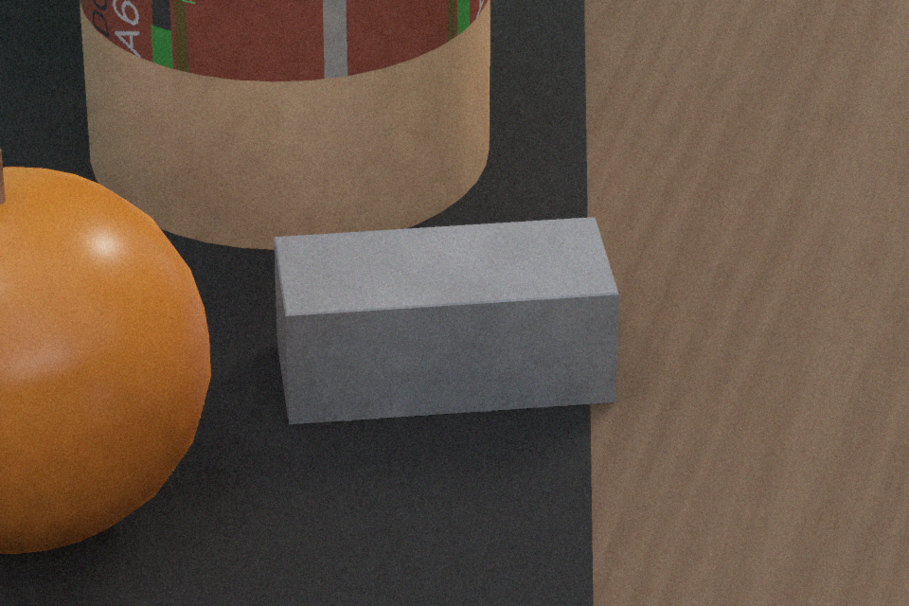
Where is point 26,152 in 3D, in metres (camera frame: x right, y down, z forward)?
(-0.094, -0.033, 0.727)

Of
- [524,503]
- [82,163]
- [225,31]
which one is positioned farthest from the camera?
[82,163]

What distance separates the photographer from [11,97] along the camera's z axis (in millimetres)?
749

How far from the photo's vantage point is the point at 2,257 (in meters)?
0.57

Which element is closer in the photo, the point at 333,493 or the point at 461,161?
the point at 333,493

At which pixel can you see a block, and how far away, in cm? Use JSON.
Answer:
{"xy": [445, 320], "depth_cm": 62.9}

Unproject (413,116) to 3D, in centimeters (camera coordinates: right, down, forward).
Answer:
(-0.9, -3.9, 68.7)

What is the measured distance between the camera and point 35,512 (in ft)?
1.88

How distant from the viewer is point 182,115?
2.234 ft

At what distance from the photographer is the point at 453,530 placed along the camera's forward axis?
60.8 centimetres

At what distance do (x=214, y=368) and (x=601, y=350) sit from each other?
78 mm

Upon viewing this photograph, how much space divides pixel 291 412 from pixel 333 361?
14 mm

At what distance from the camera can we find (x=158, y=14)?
26.41 inches

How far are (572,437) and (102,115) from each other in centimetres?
13.5

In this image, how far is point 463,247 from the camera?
64.4 centimetres

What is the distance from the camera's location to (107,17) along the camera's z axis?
0.68 m

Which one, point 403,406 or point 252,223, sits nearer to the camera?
point 403,406

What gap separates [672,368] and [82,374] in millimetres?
140
